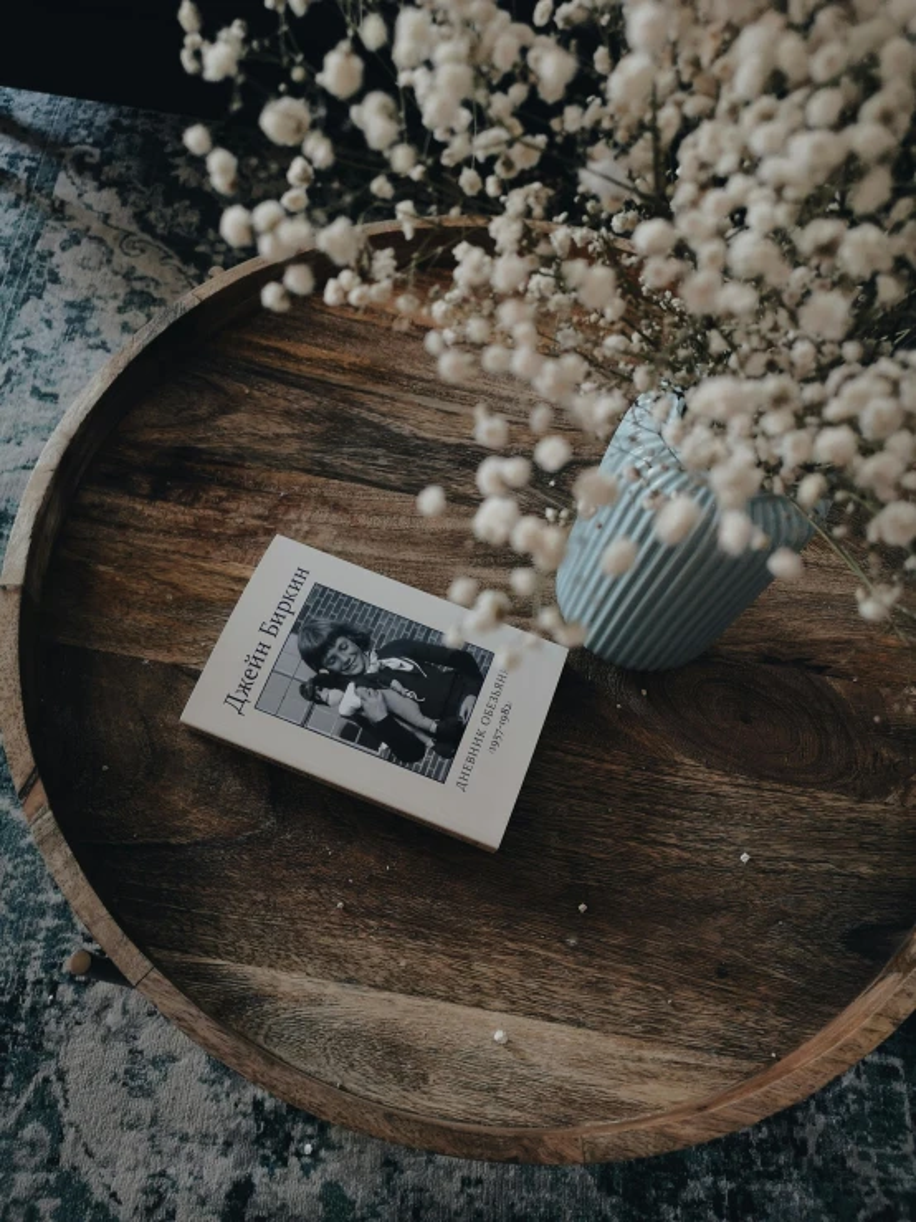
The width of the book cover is 13.1 centimetres.
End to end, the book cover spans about 20.7 centimetres.
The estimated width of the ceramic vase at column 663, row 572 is 15.9 centimetres.
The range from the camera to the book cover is 95.4 centimetres.
